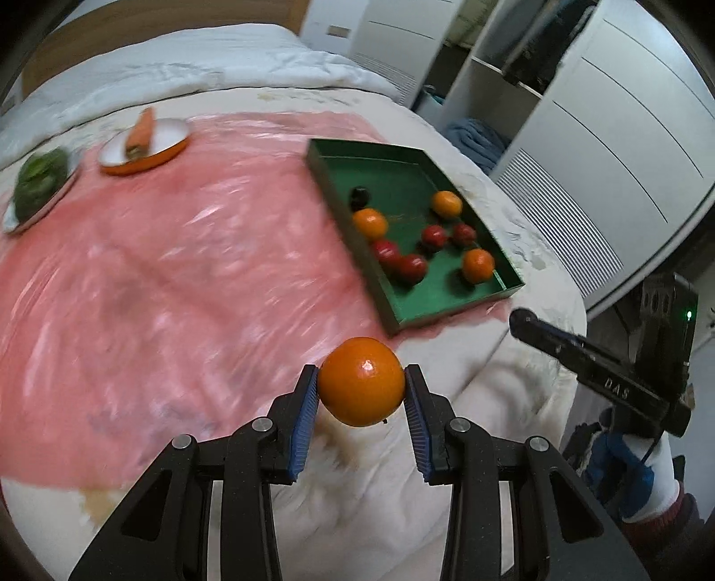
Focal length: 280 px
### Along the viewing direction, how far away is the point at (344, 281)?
261 millimetres.

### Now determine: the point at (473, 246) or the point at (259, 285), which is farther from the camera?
The point at (473, 246).

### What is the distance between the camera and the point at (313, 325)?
226 millimetres.

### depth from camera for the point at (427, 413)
86 millimetres.

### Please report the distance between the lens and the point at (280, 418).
84 millimetres.

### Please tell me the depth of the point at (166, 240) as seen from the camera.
224 millimetres.

